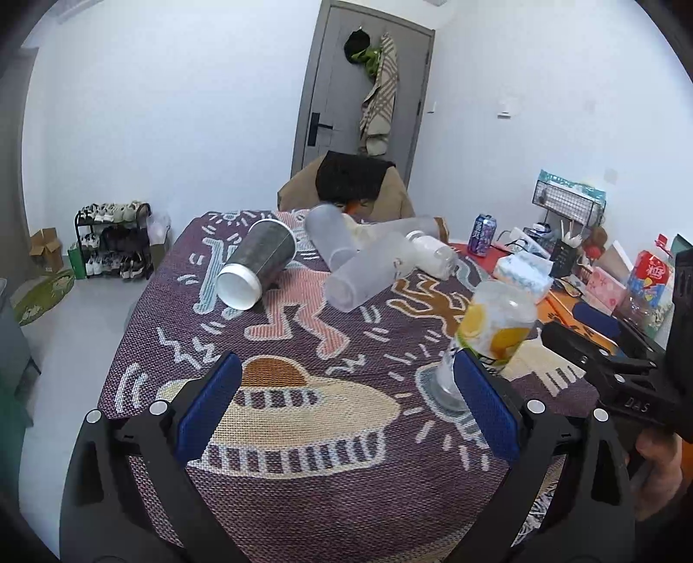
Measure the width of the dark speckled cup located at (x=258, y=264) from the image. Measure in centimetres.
6.6
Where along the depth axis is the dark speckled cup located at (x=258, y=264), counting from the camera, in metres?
0.334
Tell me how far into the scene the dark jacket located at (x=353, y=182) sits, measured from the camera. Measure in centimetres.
109.0
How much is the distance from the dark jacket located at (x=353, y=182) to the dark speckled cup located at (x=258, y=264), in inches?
34.0
